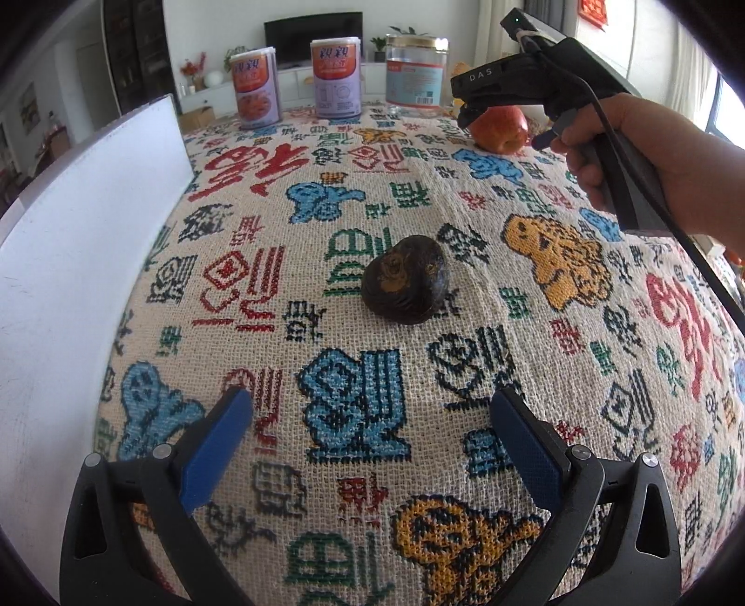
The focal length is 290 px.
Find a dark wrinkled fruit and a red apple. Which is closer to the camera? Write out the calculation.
Dark wrinkled fruit: at (404, 285), depth: about 12.1 cm
Red apple: at (500, 129), depth: about 23.2 cm
Compare the depths: 12.1 < 23.2
Answer: dark wrinkled fruit
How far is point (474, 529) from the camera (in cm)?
7.9
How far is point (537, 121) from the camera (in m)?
0.319
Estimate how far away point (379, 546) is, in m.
0.077
